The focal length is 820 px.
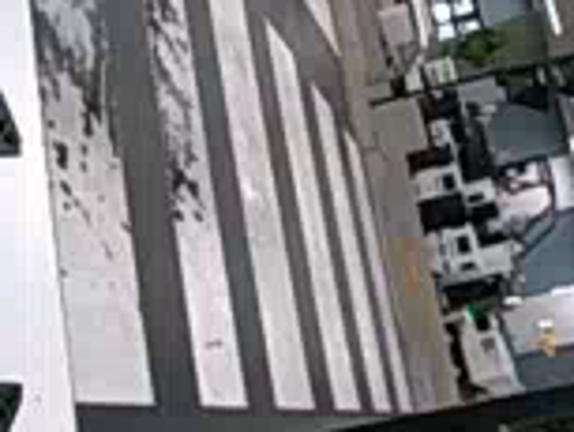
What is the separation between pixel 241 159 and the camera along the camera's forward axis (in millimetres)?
3562

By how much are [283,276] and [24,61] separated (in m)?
3.288

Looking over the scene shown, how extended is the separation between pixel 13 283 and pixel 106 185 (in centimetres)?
189.3

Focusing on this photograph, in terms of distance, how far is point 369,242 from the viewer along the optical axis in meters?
6.194

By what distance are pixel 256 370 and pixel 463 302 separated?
6851mm

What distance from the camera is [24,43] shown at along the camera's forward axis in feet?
1.689

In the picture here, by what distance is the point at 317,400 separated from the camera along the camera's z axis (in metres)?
3.775

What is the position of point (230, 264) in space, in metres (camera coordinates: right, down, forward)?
(-0.217, 0.190, 3.122)

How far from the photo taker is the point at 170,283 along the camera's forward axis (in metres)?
2.534

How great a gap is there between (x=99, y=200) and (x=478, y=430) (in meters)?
1.246

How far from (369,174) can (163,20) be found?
4.120 metres

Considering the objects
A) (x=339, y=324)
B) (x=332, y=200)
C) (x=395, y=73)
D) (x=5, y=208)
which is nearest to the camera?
(x=5, y=208)

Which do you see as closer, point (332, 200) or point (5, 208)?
point (5, 208)

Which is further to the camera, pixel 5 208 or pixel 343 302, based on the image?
pixel 343 302

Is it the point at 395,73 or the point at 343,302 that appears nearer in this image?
the point at 343,302

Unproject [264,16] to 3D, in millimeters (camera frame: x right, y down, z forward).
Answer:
(-130, -1117, 4672)

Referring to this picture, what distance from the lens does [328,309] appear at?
4.423 metres

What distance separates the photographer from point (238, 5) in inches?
163.83

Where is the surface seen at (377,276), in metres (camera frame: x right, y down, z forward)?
(0.681, 0.463, 6.197)

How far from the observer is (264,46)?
448.2 centimetres

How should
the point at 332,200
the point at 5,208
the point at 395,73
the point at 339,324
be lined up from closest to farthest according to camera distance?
the point at 5,208, the point at 339,324, the point at 332,200, the point at 395,73

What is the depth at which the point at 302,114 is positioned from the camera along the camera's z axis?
500.6 cm

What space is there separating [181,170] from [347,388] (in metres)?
2.035
